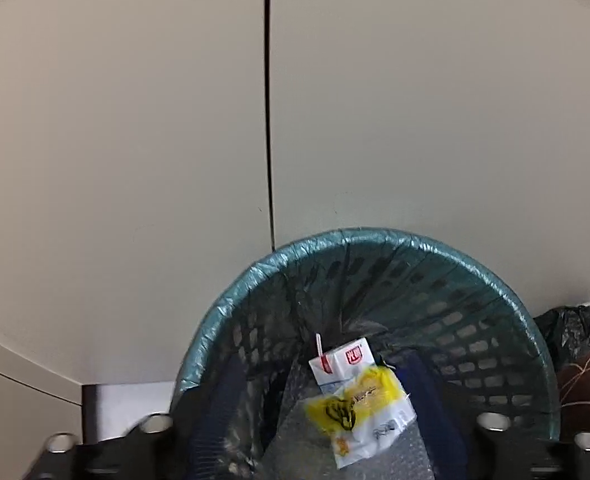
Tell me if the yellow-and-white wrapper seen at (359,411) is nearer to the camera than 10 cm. no
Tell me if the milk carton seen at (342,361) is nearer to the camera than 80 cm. yes
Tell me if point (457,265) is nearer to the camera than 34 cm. yes
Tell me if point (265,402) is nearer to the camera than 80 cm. yes
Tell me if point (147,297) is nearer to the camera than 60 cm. yes
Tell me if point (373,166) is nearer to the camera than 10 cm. no
